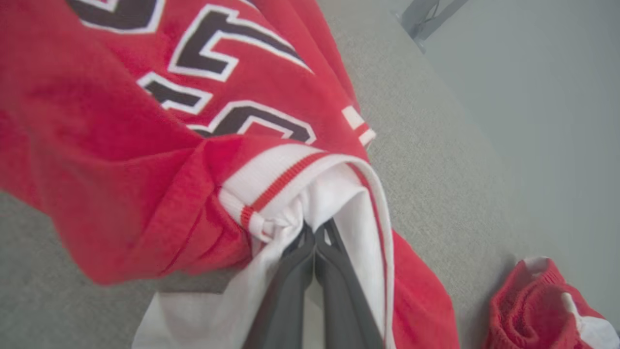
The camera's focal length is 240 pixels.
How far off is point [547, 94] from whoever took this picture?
Approx. 41.1 centimetres
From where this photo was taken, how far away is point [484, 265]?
Approx. 21.7 centimetres
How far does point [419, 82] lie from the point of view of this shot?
Approx. 26.1 centimetres
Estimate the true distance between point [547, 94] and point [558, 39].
Approx. 9.4 centimetres
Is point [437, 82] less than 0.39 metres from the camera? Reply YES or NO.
YES
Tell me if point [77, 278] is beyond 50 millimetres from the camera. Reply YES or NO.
YES
